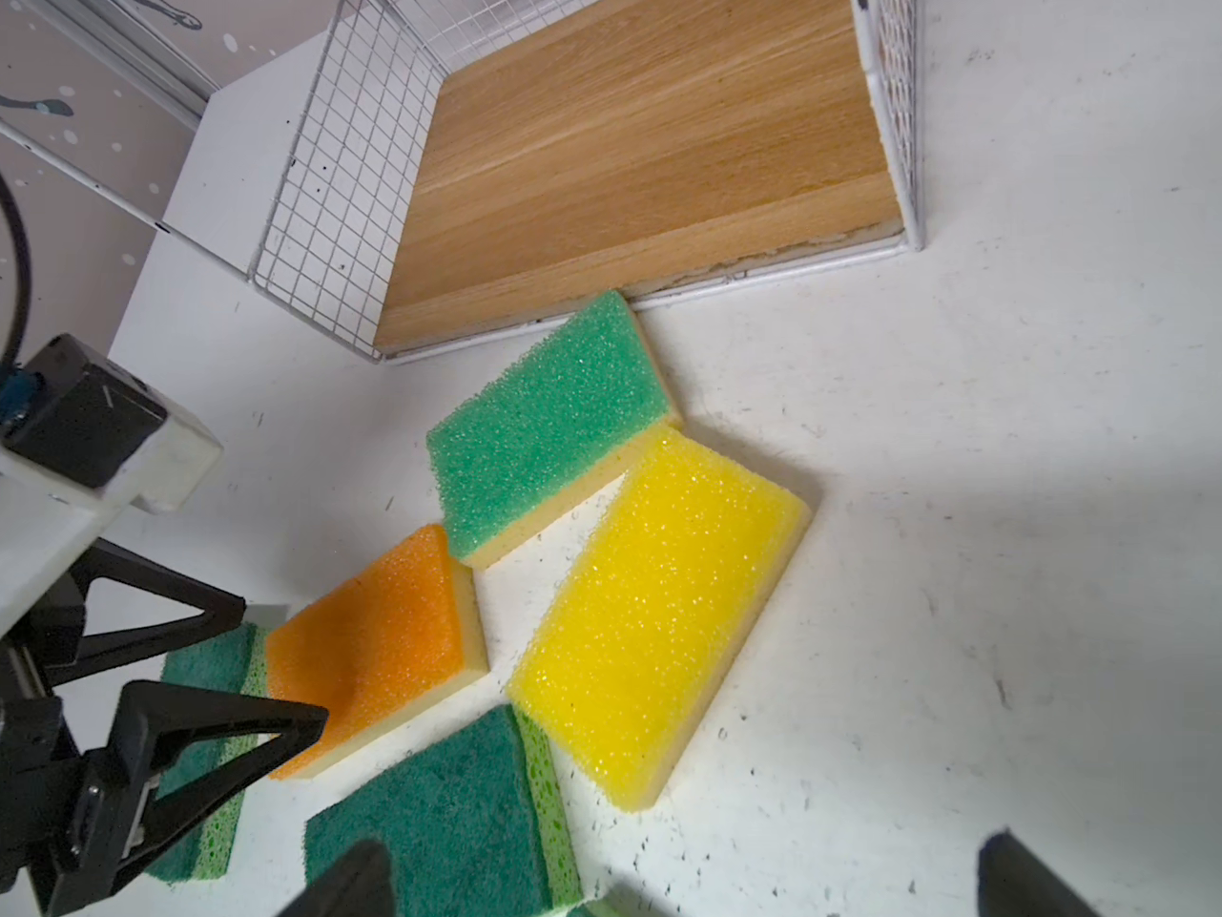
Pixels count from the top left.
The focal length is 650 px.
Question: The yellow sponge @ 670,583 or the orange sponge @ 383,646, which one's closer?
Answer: The yellow sponge, by the look of it.

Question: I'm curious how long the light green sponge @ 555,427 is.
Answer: 11.6 cm or so.

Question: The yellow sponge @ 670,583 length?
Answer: Around 11.3 cm long.

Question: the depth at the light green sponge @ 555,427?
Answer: I'd estimate 28.1 cm.

